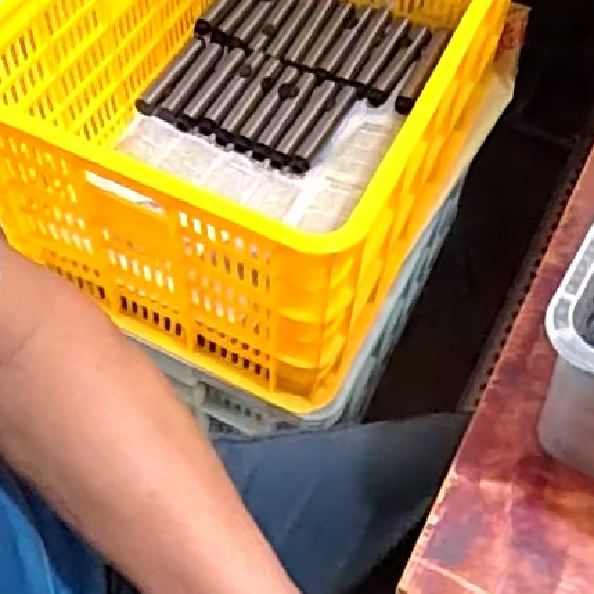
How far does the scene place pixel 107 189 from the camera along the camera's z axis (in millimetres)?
710

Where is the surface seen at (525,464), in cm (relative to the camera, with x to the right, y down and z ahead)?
(12.8, 9.3, 49.0)

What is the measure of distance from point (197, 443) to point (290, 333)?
0.35m

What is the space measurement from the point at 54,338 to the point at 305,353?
400mm

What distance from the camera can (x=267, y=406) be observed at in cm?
88.6

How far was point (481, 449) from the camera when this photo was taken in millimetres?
490

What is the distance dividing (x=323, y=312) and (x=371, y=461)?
13.7cm

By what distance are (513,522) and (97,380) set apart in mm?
237

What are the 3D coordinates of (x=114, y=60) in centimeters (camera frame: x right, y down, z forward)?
(-22.0, -28.4, 96.2)

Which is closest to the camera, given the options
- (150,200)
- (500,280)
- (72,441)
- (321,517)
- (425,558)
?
(72,441)

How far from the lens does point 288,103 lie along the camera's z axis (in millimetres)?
1048

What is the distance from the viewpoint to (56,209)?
78.6 centimetres

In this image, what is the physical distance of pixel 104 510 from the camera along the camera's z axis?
38.9cm

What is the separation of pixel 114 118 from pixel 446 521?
71.1cm

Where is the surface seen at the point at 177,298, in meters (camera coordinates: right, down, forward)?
(-0.118, 0.001, 0.819)

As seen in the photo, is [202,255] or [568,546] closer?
[568,546]

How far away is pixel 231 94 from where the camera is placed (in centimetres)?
106.3

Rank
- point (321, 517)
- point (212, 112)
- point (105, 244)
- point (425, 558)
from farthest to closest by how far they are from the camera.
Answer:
point (212, 112), point (105, 244), point (321, 517), point (425, 558)

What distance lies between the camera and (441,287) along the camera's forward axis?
4.724ft

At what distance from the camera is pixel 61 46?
85.4 cm

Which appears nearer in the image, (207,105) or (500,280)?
(207,105)

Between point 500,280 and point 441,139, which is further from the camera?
point 500,280

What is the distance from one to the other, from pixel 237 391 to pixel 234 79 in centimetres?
42.1
